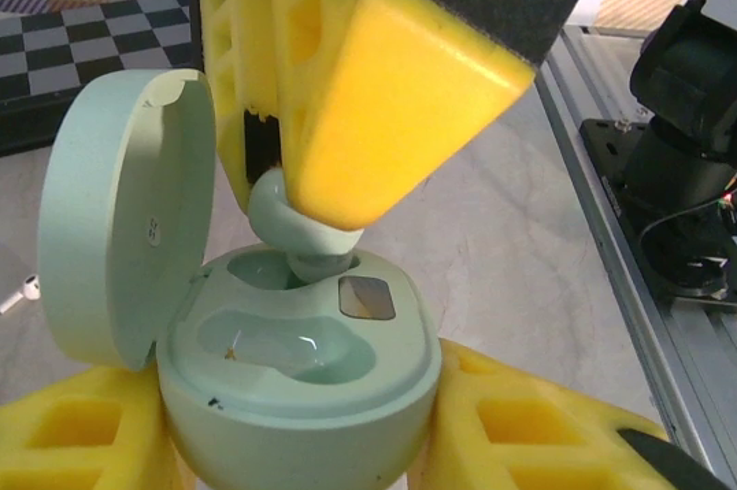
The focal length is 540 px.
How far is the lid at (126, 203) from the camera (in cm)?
6.6
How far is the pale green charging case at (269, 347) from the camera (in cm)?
6.4
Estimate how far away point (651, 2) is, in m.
0.621
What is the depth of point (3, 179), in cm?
42.5
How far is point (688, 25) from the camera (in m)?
0.331
